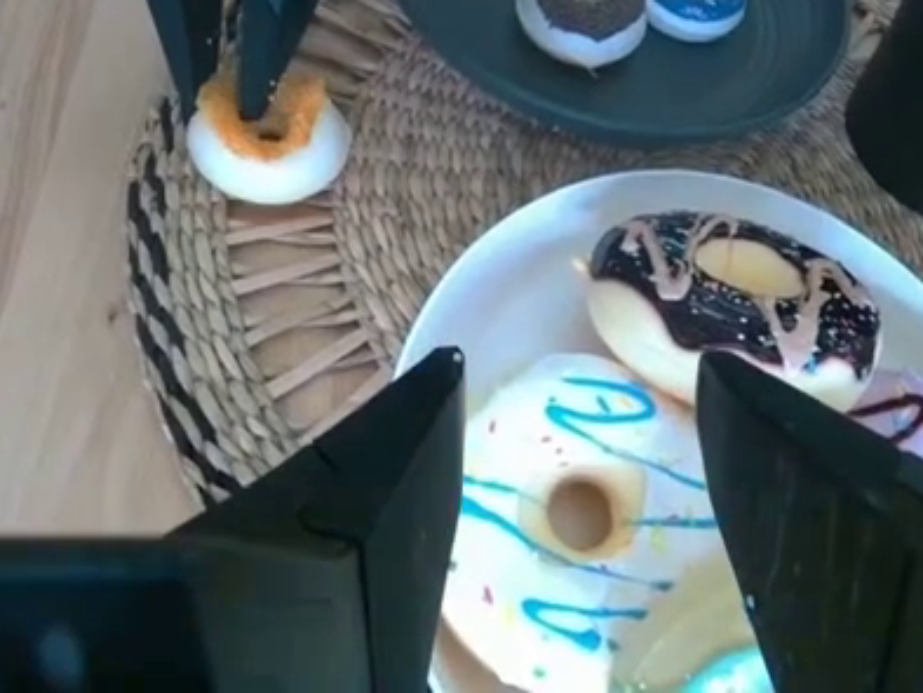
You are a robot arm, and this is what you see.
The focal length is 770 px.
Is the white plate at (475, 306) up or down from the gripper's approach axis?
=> It's down.
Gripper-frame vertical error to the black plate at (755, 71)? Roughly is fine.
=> Move the gripper 21 mm up.
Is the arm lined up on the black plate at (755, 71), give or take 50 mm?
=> Nope
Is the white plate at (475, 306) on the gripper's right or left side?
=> Confirmed: left.
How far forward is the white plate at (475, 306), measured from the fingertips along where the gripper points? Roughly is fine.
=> That'd be 112 mm.
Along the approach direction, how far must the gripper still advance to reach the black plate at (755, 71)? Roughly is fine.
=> Close to 215 mm.
